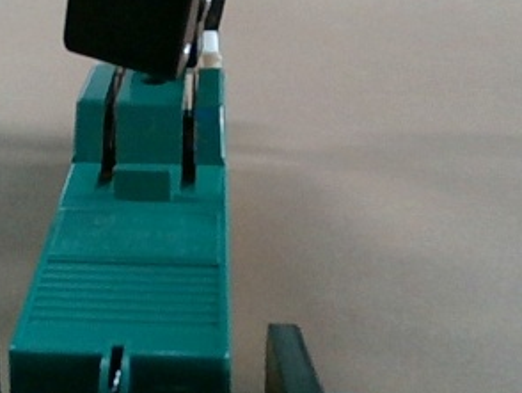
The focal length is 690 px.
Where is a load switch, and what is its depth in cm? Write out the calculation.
Position in the image: (128, 281)
Edge pixels: (38, 264), (229, 264)
Size in pixels = 229 - 38 = 191 px
Physical size ~ 4.3 cm
Depth = focal length * physical size / size in pixels = 690 * 4.3 / 191 = 15.5 cm
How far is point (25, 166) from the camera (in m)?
0.248
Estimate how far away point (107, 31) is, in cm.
15.9
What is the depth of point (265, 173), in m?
0.248
